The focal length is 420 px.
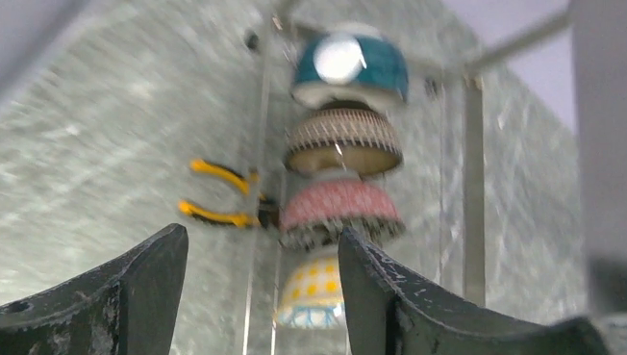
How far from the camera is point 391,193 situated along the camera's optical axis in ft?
1.758

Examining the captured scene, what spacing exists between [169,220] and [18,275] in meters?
0.138

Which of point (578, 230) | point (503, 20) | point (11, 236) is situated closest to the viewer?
point (11, 236)

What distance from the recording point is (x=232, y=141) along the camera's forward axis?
446 mm

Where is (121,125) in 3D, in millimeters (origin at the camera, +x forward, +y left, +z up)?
(395, 190, 51)

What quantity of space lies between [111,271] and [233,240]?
0.344m

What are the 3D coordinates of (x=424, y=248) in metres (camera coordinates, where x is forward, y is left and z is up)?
(0.548, -0.142, -0.092)

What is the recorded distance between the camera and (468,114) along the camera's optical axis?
0.620 meters

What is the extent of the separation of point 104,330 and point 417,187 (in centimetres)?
51.3

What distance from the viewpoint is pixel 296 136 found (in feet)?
1.236

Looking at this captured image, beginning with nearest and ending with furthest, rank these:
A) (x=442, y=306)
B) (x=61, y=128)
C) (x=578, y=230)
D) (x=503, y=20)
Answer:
(x=442, y=306) → (x=61, y=128) → (x=503, y=20) → (x=578, y=230)

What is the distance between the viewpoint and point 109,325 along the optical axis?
7.7 cm

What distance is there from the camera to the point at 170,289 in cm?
12.1

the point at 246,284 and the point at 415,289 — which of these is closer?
the point at 415,289

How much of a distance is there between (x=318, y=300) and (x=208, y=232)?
0.153 metres

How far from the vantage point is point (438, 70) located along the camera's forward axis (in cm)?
60.4

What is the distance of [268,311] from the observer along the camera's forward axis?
43.9cm

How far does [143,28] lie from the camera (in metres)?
0.419

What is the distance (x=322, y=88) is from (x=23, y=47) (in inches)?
10.88

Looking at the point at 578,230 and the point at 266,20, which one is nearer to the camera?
the point at 266,20

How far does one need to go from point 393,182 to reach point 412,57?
180 millimetres

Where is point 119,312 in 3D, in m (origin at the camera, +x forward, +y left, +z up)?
(0.082, 0.040, -0.028)
